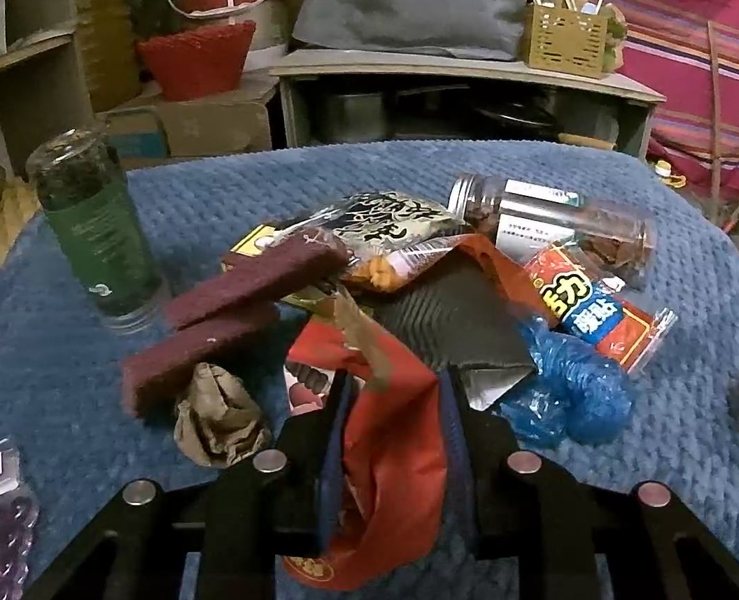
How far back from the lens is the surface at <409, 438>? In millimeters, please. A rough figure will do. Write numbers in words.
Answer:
One hundred seven millimetres
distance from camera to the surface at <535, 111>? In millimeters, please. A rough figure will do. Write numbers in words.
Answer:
Seven hundred ninety-six millimetres
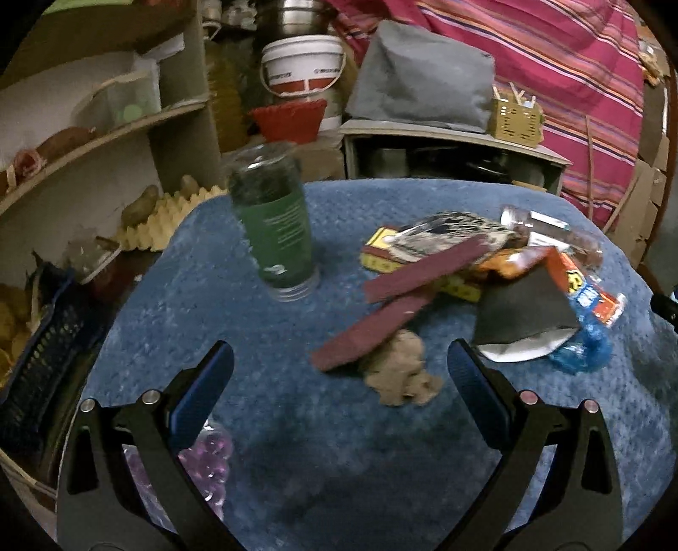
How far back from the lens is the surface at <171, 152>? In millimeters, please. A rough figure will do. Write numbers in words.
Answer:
Six hundred eighteen millimetres
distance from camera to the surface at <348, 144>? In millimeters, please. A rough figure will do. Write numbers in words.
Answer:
Seven hundred four millimetres
